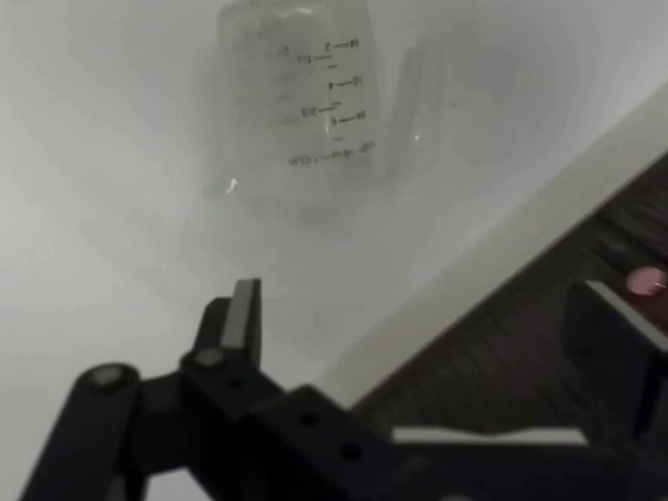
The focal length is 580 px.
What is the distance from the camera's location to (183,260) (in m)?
0.343

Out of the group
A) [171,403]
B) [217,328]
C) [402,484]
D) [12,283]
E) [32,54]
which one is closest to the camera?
[402,484]

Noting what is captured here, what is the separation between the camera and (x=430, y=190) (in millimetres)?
344

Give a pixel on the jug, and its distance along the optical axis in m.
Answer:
[301,91], 0.308 m

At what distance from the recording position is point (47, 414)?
0.382 metres

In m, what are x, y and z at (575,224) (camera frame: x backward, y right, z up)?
(-0.312, 0.127, 0.014)

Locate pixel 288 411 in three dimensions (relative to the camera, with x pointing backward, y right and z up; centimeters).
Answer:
(-9.3, -0.7, -2.6)

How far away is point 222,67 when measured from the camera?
297 mm

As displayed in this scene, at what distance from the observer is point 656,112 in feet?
1.063

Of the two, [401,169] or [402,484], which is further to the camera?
[401,169]

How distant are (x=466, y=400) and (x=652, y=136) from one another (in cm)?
17.0

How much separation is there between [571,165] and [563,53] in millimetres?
64

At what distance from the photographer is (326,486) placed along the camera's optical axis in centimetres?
8.0

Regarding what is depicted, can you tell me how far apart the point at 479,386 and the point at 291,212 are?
0.140 meters

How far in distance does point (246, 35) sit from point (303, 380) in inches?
8.73

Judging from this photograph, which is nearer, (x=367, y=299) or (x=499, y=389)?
(x=499, y=389)

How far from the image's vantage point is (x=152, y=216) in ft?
1.077

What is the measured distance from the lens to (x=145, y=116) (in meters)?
0.302
